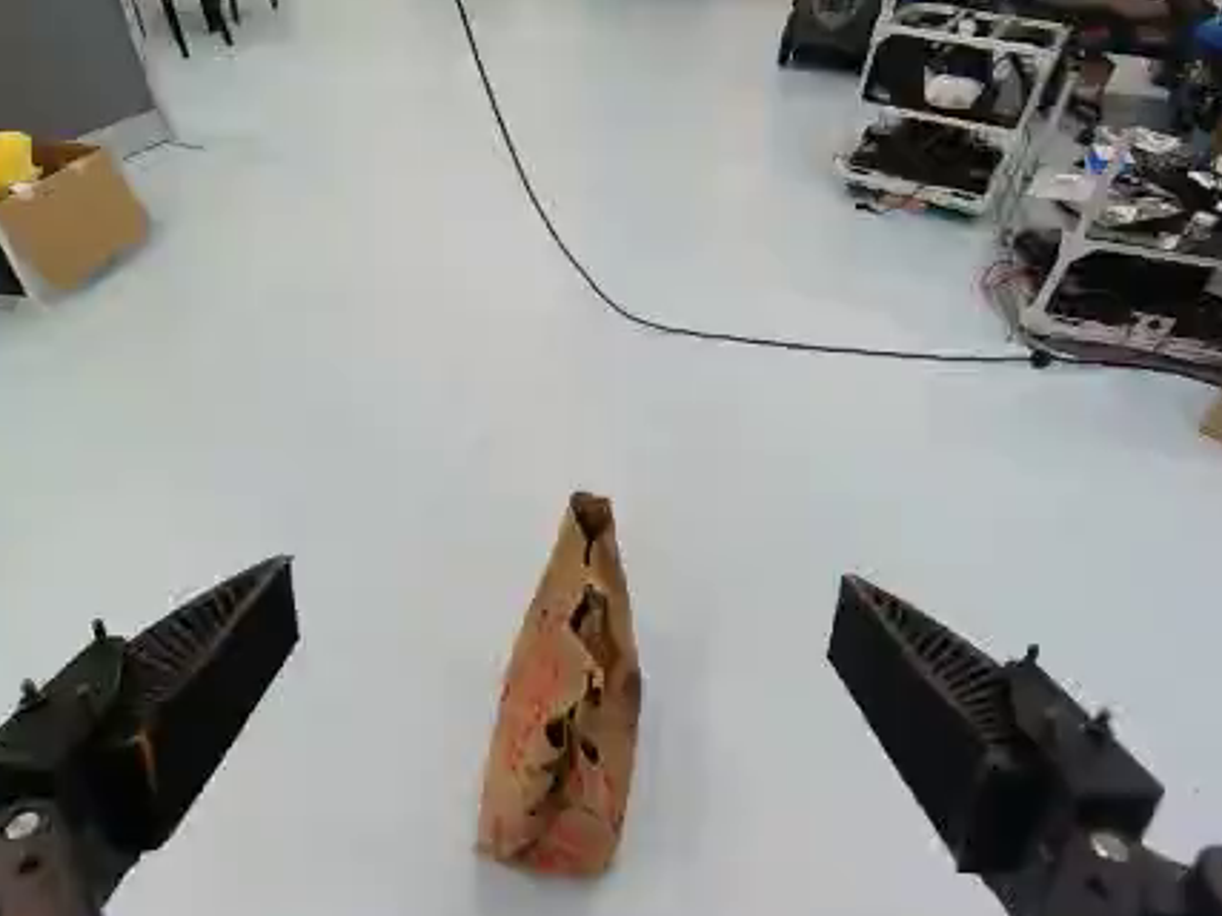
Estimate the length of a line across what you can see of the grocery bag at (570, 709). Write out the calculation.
Physical span ~ 46.9 cm
Edges: (538, 874), (612, 506)
Span in the image = sqrt((612 - 538)**2 + (874 - 506)**2) = 375 px
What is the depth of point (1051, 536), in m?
1.324
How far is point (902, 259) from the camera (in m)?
2.210
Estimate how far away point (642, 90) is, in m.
3.660
